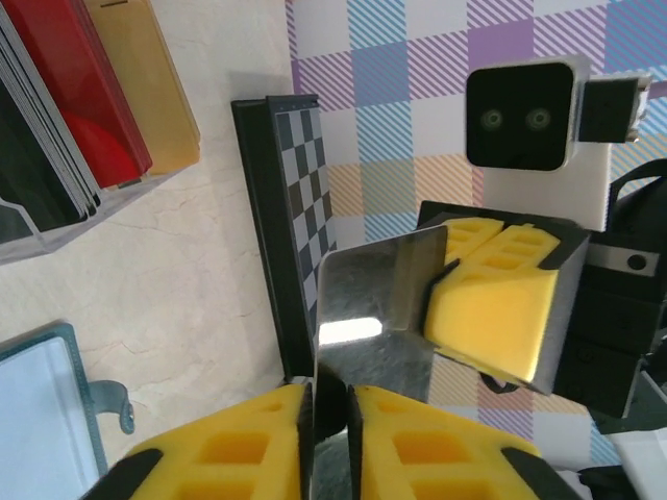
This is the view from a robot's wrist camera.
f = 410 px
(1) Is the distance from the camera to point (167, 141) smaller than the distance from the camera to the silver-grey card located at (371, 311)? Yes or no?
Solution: No
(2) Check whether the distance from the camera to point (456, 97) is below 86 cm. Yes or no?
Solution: Yes
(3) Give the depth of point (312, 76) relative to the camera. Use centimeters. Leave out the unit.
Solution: 66.8
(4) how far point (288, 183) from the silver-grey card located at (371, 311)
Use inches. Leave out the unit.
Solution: 14.9
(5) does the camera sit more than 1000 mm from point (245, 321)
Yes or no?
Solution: No
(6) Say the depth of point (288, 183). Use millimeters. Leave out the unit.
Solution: 463
